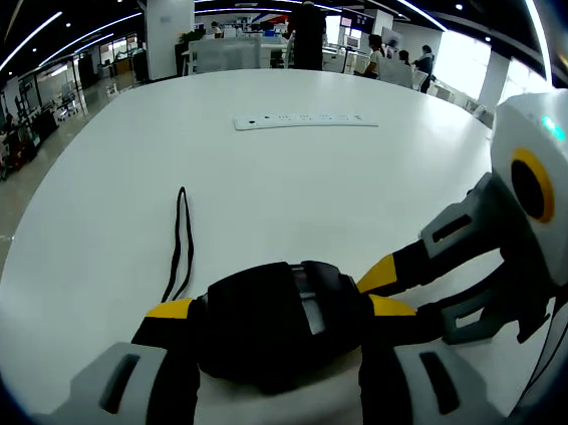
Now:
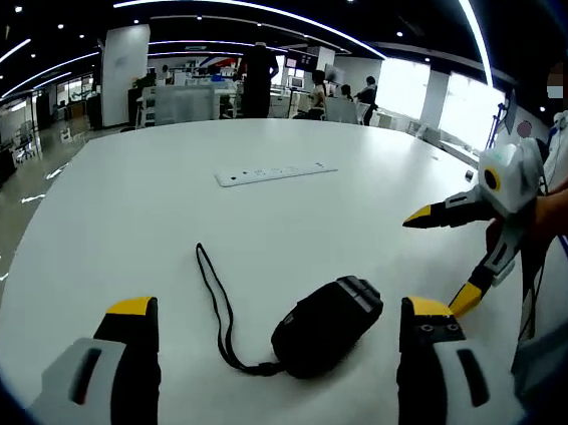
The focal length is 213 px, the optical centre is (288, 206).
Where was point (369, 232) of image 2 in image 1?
[396, 200]
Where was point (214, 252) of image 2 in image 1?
[199, 197]
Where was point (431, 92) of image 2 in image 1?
[490, 74]
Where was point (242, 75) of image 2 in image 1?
[292, 32]
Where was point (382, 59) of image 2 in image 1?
[442, 31]
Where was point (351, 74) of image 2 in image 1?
[410, 41]
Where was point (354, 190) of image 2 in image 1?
[390, 150]
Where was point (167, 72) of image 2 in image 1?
[216, 28]
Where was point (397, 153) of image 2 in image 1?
[449, 124]
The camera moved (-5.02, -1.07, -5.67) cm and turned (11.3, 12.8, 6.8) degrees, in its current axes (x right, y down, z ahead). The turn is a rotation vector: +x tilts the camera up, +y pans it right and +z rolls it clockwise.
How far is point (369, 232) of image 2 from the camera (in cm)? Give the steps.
Match in image 1: (396, 200)
Lens distortion: too large to triangulate
Depth by eye ≈ 32.5 cm
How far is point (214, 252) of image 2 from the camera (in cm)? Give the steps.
Match in image 1: (199, 197)
Lens distortion: too large to triangulate
Depth by eye ≈ 24.4 cm
